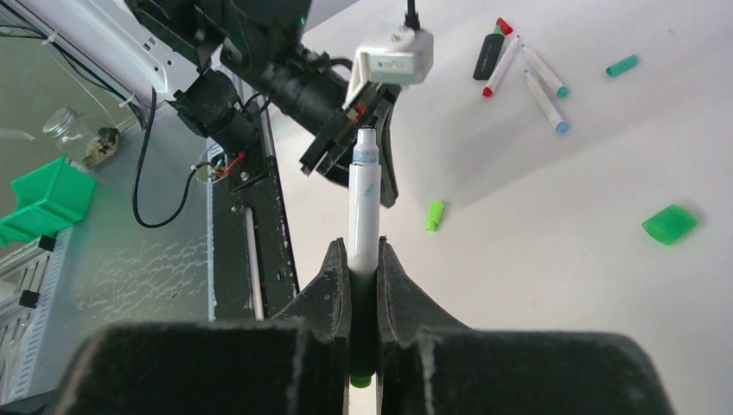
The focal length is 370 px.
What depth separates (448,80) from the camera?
0.529 meters

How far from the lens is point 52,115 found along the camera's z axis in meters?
0.800

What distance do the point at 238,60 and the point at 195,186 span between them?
0.399 metres

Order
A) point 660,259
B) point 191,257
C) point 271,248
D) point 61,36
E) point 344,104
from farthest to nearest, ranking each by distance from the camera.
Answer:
1. point 61,36
2. point 191,257
3. point 271,248
4. point 660,259
5. point 344,104

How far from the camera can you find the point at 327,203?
0.504 m

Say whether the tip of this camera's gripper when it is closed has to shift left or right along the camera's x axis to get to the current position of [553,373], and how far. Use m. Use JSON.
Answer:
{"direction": "right", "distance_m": 0.017}

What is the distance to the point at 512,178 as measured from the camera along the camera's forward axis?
0.413 meters

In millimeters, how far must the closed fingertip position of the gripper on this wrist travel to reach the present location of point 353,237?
43

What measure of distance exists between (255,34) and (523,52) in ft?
1.260

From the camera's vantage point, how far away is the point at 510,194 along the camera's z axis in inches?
15.97

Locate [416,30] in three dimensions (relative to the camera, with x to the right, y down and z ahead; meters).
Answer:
(0.032, -0.123, 0.258)

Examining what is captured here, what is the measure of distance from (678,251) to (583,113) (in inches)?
6.99

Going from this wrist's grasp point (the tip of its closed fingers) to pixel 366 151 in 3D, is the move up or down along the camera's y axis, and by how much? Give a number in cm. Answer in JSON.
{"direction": "up", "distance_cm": 3.2}

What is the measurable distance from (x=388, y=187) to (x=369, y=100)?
10.4 cm

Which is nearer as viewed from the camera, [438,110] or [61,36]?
[438,110]

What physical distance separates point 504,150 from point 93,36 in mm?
803

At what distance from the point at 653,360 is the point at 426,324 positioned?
31.4 cm

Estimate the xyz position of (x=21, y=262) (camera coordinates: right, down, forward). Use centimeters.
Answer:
(-68.9, 10.8, 72.9)

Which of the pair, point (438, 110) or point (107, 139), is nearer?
point (438, 110)

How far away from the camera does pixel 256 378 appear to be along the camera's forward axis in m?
0.031

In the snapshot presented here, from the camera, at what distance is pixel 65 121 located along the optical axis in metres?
0.755

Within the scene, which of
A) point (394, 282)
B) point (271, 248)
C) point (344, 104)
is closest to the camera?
point (394, 282)

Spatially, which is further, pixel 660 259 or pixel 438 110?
pixel 438 110

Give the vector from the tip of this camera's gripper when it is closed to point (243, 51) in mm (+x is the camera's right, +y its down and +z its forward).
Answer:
(-96, -137, 136)

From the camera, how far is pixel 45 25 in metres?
0.681

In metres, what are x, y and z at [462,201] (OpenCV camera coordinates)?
(0.105, -0.008, 0.424)

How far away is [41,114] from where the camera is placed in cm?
81.5
